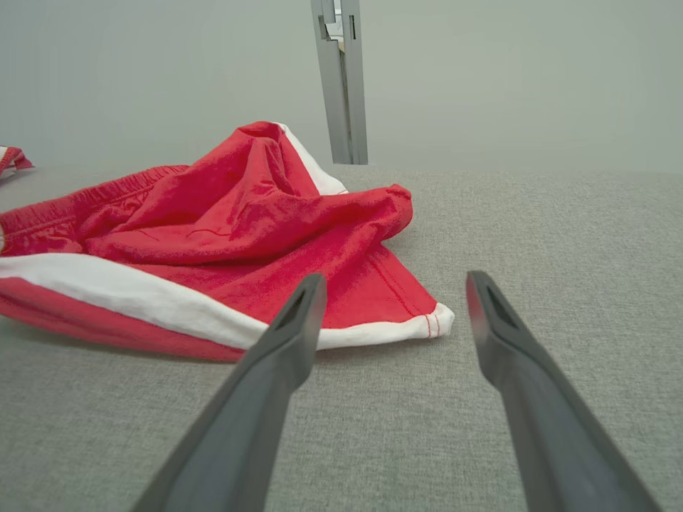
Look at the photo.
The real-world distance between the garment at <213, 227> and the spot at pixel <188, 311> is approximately 9cm.
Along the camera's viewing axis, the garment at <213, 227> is 27cm out.
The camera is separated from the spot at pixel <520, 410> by 7cm.
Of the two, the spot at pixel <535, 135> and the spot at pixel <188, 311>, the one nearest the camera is the spot at pixel <188, 311>.
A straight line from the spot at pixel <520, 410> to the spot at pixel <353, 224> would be 19cm long.
